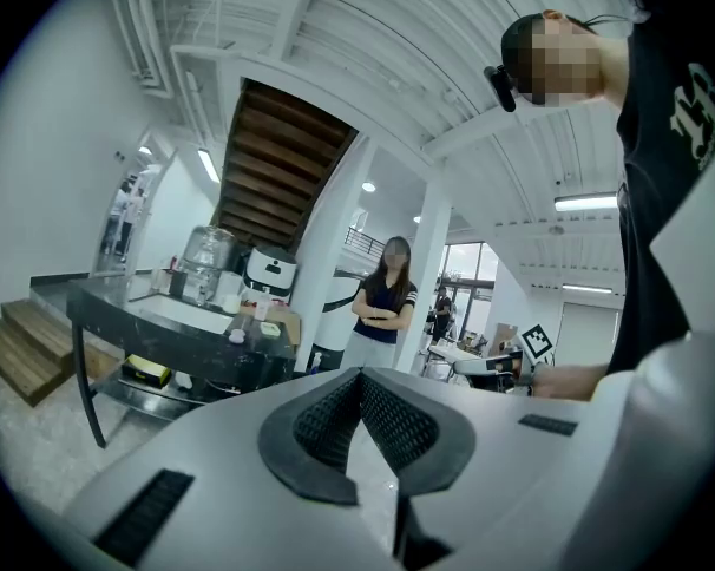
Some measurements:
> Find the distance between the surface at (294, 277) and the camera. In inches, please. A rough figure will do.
89 inches
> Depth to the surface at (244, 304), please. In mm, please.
1578 millimetres
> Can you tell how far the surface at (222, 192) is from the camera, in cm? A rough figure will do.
193 centimetres
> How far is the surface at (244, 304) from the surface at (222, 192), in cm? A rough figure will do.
169 centimetres
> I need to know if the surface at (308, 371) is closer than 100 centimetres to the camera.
no
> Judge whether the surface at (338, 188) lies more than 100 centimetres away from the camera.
yes
